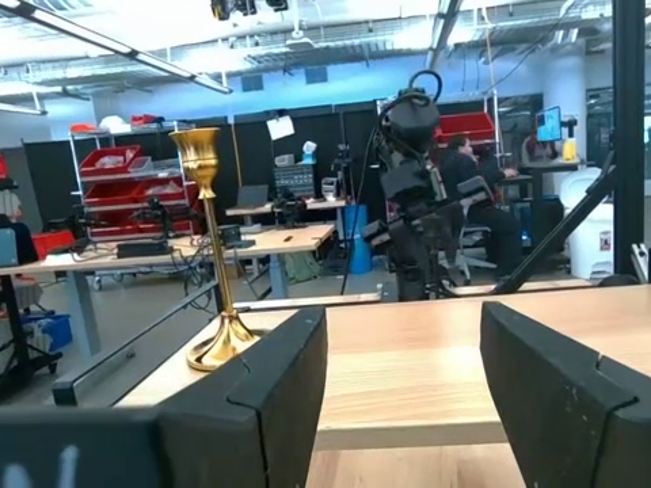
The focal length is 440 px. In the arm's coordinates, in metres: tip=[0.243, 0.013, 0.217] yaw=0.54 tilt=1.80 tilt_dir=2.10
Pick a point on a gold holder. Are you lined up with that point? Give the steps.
Gold holder: pixel (235, 338)
Where the gripper would land, going straight down: below the picture
Gap right in the picture ≈ -0.111 m
Gap up in the picture ≈ 0.197 m
Picture right, in the arm's axes = (cos(yaw), sin(yaw)) = (cos(0.54), sin(0.54)) = (0.858, 0.514)
Picture up, in the arm's axes = (-sin(yaw), cos(yaw)) = (-0.514, 0.858)
Move = gap right * picture right + gap up * picture up = -0.111 * (0.858, 0.514) + 0.197 * (-0.514, 0.858) = (-0.196, 0.112) m
Target = tip + move = (0.243, 0.013) + (-0.196, 0.112) = (0.047, 0.125) m
Distance to move = sqrt((-0.196)^2 + 0.112^2) = 0.226 m
Lined up (within 0.02 m)? 0.226 >= 0.02, so no
